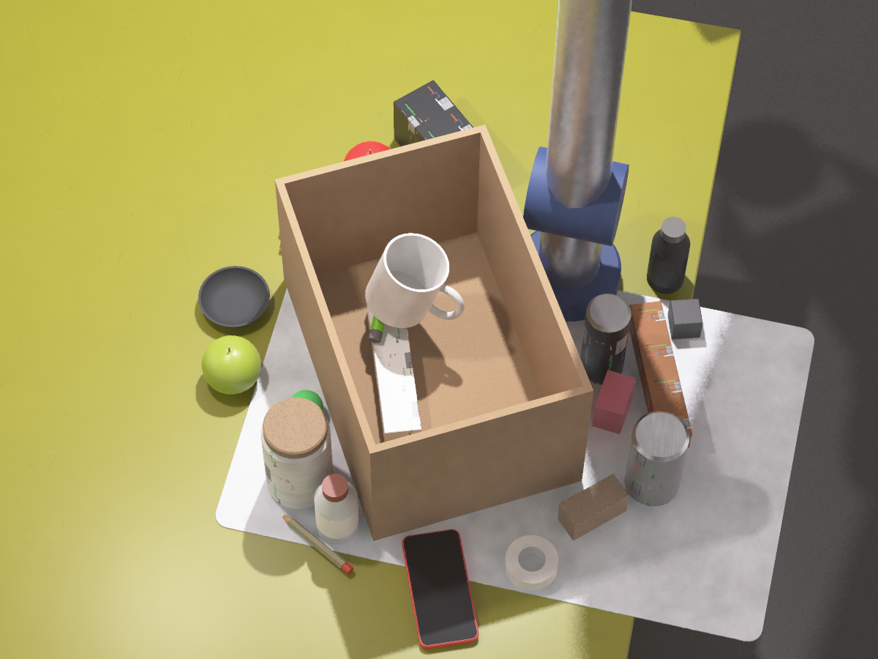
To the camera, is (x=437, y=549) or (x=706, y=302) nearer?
(x=437, y=549)

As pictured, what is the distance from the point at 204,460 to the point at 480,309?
392 millimetres

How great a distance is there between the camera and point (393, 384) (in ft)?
9.340

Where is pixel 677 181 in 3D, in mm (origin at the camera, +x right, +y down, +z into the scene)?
(307, -190, 3050)

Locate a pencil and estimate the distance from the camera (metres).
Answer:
(318, 545), 2.770 metres

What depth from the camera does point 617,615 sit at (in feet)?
8.990

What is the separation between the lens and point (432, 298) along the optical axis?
2816 mm

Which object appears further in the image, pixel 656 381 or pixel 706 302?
pixel 706 302

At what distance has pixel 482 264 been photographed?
9.769ft

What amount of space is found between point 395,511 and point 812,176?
4.541 ft

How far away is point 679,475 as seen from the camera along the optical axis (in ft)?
9.068

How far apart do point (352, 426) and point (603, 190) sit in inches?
15.91

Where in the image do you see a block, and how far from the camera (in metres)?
(613, 402), 2.827 metres

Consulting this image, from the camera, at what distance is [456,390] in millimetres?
2885

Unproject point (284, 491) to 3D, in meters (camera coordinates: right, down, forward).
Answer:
(-0.180, 0.189, 2.767)

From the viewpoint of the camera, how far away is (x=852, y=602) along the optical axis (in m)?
3.479

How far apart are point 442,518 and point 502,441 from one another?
166mm

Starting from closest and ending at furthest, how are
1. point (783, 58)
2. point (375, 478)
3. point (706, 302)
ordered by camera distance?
point (375, 478)
point (706, 302)
point (783, 58)

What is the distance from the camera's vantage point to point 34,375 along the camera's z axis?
2.897 m
